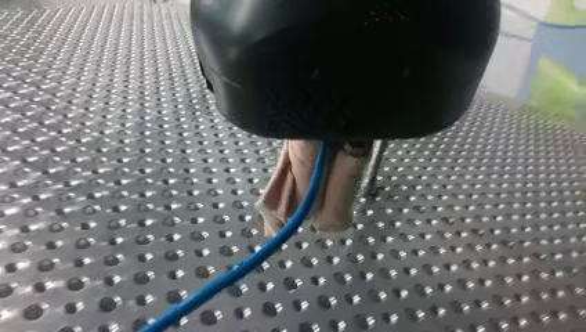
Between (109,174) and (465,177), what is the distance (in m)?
0.280

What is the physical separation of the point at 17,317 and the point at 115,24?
51.0cm

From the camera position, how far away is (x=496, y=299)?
243 mm

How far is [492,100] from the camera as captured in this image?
0.571m

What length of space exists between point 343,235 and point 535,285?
0.397ft

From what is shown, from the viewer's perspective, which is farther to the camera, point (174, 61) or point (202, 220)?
point (174, 61)

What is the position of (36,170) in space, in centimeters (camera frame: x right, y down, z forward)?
(-16.3, -0.5, 26.3)

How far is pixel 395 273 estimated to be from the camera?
9.71 inches

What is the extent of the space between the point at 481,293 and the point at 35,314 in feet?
0.755

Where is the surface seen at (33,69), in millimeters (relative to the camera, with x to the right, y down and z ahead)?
(-250, -103, 398)

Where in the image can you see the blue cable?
[290,222]

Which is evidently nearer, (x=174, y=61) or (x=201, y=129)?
(x=201, y=129)

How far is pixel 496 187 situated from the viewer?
35.4cm

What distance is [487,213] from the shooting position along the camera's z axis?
0.316 meters

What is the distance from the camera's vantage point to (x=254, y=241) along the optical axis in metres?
0.244

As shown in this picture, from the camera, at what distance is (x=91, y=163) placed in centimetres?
28.1

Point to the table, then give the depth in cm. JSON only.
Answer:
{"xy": [104, 139], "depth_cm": 31.1}

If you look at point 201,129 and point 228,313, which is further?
point 201,129

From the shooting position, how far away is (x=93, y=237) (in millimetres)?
226
